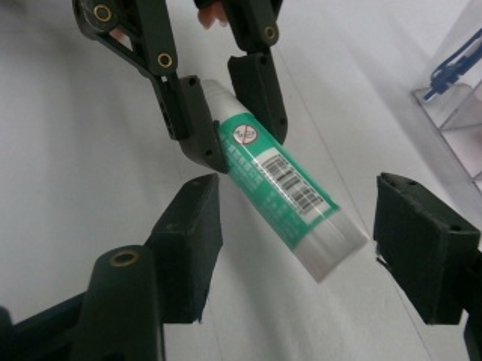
[INFO] the green label span across: 0.9 in
[INFO] distance between the green label at 292,203 and the glue stick at 308,220: 0.3 in
[INFO] distance camera to the green label: 4.6 in
